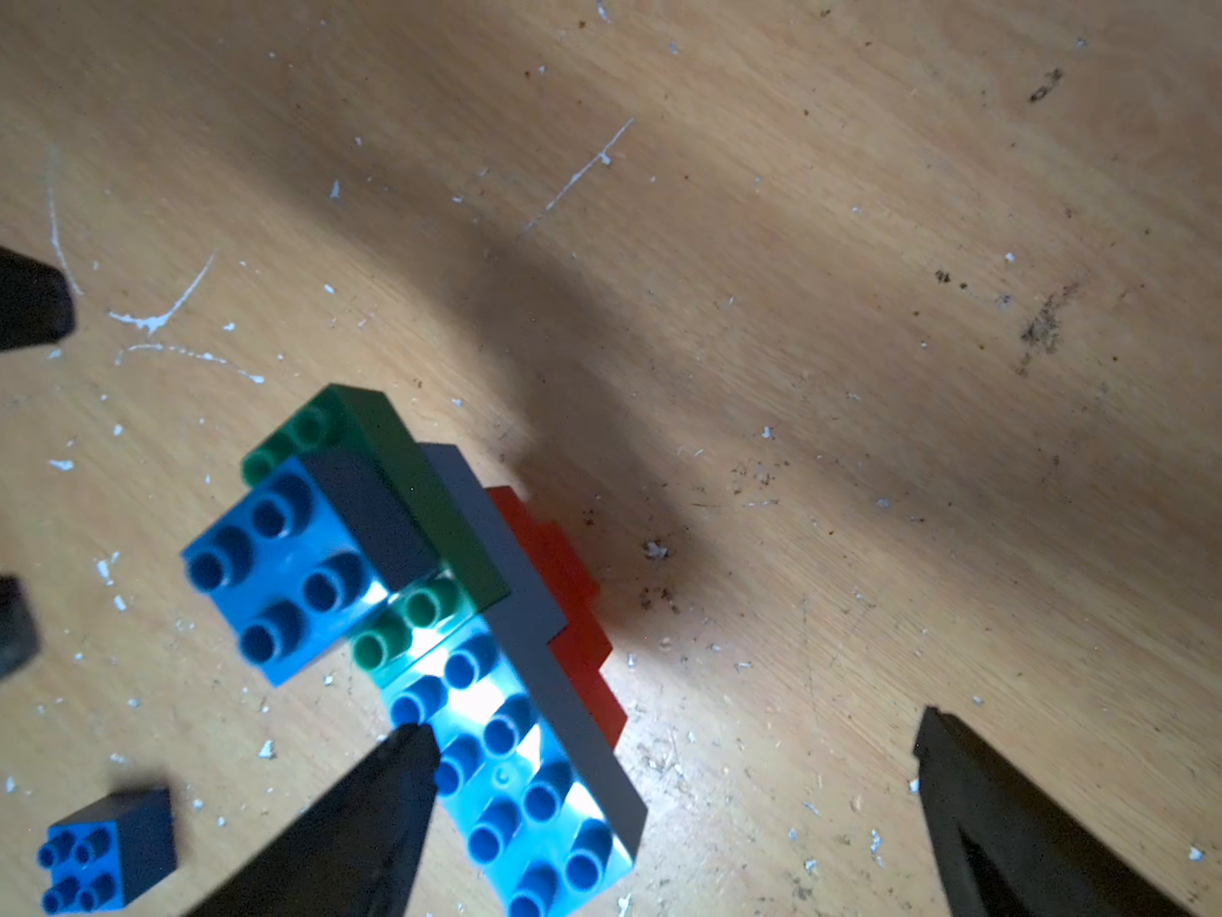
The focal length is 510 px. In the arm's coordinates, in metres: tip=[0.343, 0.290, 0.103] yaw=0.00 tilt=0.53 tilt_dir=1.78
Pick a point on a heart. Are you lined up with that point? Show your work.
Heart: at (437, 620)
Where the gripper would land: (693, 620)
Gap right in the image ≈ -0.052 m
Gap up in the image ≈ 0.018 m
Image right, in the arm's axes = (cos(yaw), sin(yaw)) = (cos(0.00), sin(0.00)) = (1.000, 0.000)
Image up, in the arm's axes = (-sin(yaw), cos(yaw)) = (0.000, 1.000)
Move = gap right × image right + gap up × image up = -0.052 × (1.000, 0.000) + 0.018 × (0.000, 1.000) = (-0.052, 0.018) m
Target = tip + move = (0.343, 0.290) + (-0.052, 0.018) = (0.291, 0.308) m
Distance to move = √((-0.052)² + 0.018²) = 0.055 m
Lined up (within 0.02 m)? 0.055 ≥ 0.02, so no
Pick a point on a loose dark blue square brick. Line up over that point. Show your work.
Loose dark blue square brick: at (109, 863)
Where the gripper would land: (693, 620)
Gap right in the image ≈ -0.222 m
Gap up in the image ≈ -0.091 m
Image right, in the arm's axes = (cos(yaw), sin(yaw)) = (cos(0.00), sin(0.00)) = (1.000, 0.000)
Image up, in the arm's axes = (-sin(yaw), cos(yaw)) = (0.000, 1.000)
Move = gap right × image right + gap up × image up = -0.222 × (1.000, 0.000) + (-0.091) × (0.000, 1.000) = (-0.222, -0.091) m
Target = tip + move = (0.343, 0.290) + (-0.222, -0.091) = (0.121, 0.199) m
Distance to move = √((-0.222)² + (-0.091)²) = 0.240 m
Already lined up (within 0.02 m)? 0.240 ≥ 0.02, so no
